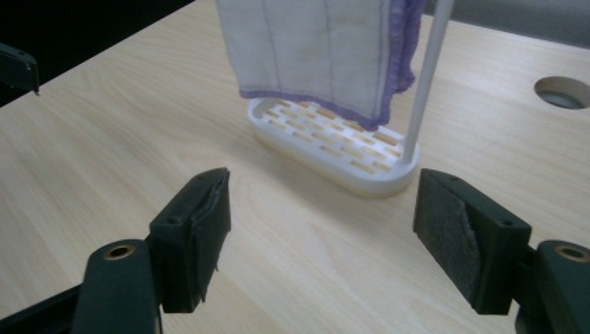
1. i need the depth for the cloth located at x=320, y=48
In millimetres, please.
180 millimetres.
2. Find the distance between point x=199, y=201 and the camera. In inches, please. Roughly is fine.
3 inches.
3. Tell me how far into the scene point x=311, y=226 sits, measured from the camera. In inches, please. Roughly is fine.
9 inches.
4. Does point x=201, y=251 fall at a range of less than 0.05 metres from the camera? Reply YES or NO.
NO.
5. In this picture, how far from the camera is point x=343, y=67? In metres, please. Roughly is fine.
0.18 metres.
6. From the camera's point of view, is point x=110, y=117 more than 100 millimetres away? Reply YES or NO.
YES.
